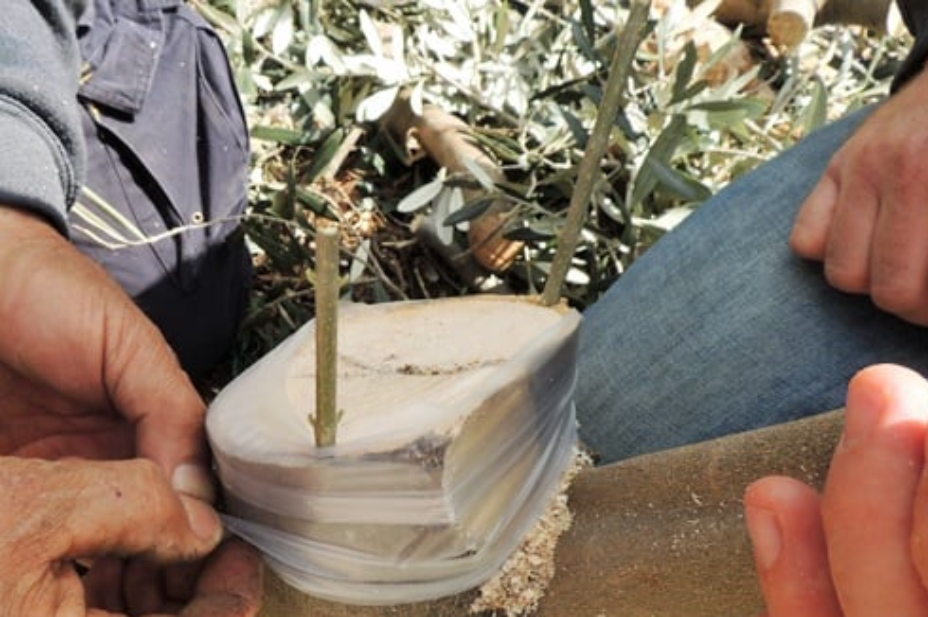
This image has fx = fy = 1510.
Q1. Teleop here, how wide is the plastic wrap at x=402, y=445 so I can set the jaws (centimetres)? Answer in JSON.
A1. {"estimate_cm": 12.0}

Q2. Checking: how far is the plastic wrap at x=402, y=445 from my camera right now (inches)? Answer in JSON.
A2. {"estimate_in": 17.3}

